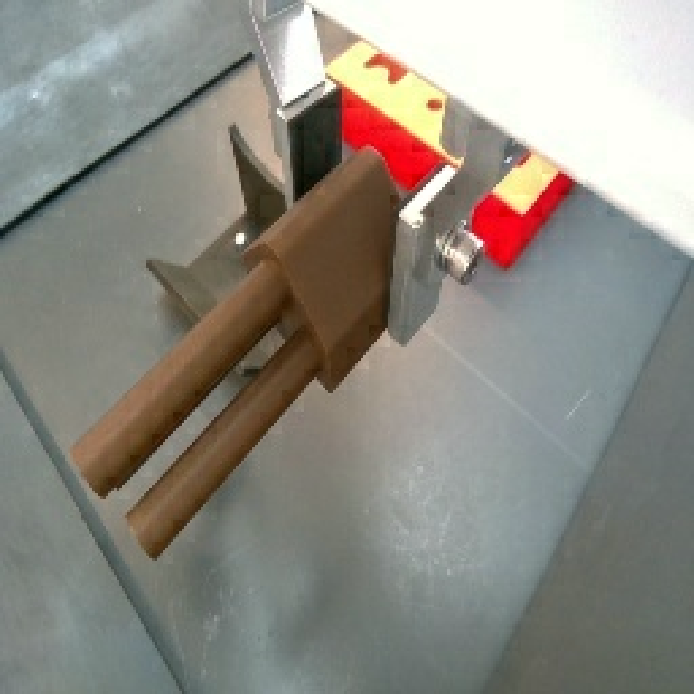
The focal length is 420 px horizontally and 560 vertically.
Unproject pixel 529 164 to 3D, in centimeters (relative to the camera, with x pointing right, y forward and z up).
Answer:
(15.9, 34.9, 11.4)

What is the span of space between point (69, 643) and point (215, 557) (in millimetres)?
83

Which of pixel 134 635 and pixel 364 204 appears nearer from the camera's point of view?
pixel 364 204

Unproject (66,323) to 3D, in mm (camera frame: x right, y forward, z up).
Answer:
(-234, 360, 15)

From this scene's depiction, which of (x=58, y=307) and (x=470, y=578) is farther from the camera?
(x=58, y=307)

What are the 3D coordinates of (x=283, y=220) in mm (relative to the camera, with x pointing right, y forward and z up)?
(-16, 118, 26)

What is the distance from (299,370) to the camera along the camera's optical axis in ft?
0.402

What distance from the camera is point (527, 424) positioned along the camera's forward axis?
305 millimetres

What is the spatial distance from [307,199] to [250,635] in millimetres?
214

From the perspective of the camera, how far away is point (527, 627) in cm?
23.9

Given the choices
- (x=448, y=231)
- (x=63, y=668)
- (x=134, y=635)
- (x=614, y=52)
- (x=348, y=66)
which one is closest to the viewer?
(x=614, y=52)

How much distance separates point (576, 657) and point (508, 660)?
3.6cm

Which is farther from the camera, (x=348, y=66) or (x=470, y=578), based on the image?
(x=348, y=66)

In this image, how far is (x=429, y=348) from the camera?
336 millimetres

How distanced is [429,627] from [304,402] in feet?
0.463

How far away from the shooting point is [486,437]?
0.301m

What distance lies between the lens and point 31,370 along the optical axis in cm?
34.2

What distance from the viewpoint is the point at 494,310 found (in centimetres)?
34.8

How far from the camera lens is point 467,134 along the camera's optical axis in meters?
0.101

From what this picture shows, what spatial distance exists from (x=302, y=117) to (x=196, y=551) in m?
0.228

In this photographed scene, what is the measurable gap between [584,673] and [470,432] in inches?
4.96

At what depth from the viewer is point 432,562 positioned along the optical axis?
26.7cm

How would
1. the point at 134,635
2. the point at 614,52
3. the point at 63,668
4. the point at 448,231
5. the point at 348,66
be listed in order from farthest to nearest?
the point at 348,66 > the point at 134,635 > the point at 63,668 > the point at 448,231 > the point at 614,52
